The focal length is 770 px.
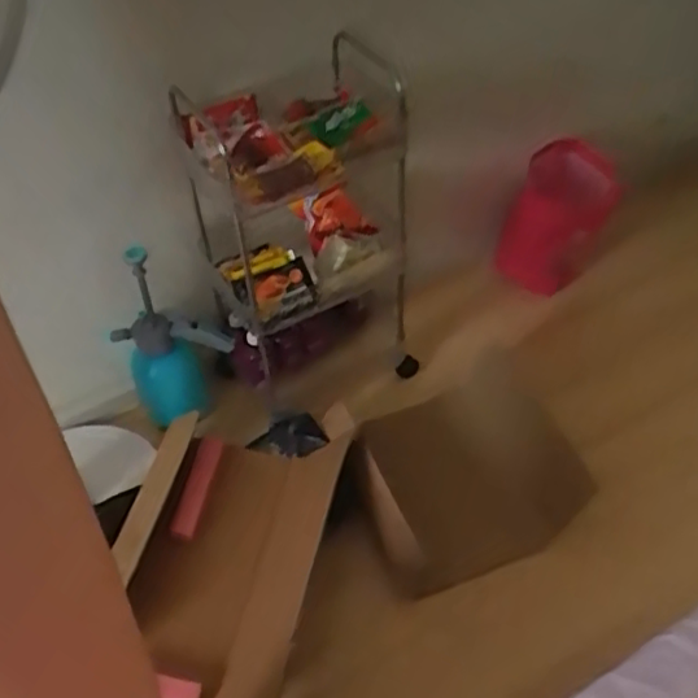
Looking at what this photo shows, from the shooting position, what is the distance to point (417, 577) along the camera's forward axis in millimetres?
1284

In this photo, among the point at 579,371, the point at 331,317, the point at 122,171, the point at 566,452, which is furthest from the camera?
the point at 331,317

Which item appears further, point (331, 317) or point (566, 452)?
point (331, 317)

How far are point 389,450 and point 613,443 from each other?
1.427 feet

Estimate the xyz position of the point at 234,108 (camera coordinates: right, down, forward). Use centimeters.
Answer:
(-18.1, -37.8, 122.2)

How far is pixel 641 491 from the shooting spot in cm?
138.7

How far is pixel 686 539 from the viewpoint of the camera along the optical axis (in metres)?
1.336

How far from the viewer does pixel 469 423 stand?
1584mm

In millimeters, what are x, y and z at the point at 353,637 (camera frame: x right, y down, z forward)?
(8, 495, 1321)

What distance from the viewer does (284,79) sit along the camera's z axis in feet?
4.465

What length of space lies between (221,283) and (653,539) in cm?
88.3

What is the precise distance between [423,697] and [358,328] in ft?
2.521

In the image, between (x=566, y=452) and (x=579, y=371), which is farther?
(x=579, y=371)

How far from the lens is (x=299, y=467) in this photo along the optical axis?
1463 mm

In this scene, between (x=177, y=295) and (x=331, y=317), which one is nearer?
(x=177, y=295)

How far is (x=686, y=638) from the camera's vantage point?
2.482 ft

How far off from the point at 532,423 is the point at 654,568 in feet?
1.128

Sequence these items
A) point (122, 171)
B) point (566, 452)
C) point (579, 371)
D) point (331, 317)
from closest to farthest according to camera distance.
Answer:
point (122, 171) < point (566, 452) < point (579, 371) < point (331, 317)

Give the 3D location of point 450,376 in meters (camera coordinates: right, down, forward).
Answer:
(0.217, 0.060, 1.649)

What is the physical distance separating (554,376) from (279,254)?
24.26 inches

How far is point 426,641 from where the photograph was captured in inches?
51.52

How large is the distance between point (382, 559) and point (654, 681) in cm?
64.5

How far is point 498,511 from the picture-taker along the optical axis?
1.440 meters
